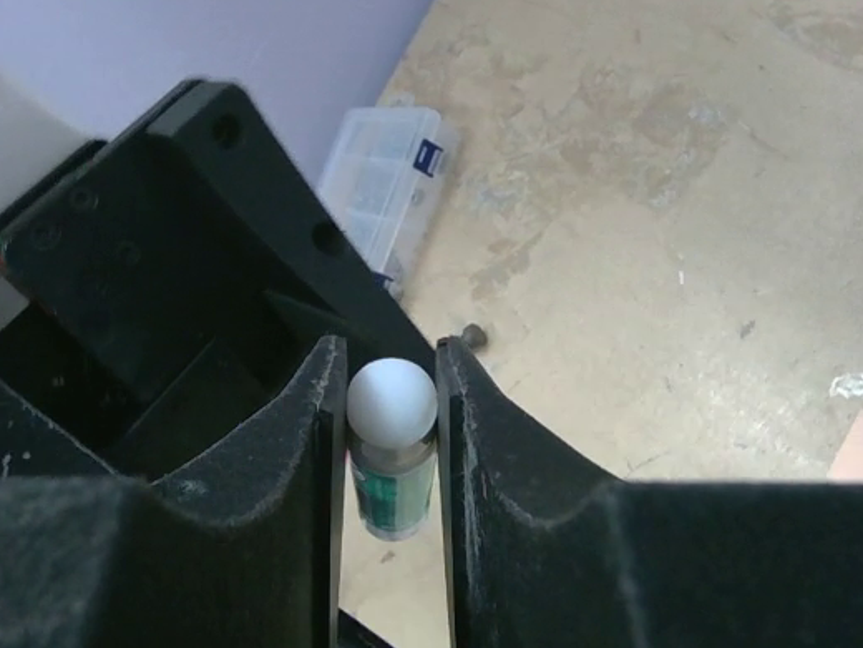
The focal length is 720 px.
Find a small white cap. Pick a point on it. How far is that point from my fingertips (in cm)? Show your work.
Where the fingertips would meet: pixel (392, 402), depth ≈ 14.8 cm
Small white cap: pixel (390, 387), depth ≈ 14.7 cm
Ahead = object depth - fingertip depth = 14.7 - 14.8 = -0.1 cm
Right of the fingertips ≈ 0.0 cm
Down from the fingertips ≈ -0.3 cm
Total distance = sqrt(ahead^2 + right^2 + down^2) = sqrt((-0.1)^2 + 0.0^2 + (-0.3)^2) = 0.3 cm
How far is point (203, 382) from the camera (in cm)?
17.2
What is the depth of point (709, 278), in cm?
42.1
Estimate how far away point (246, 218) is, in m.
0.154
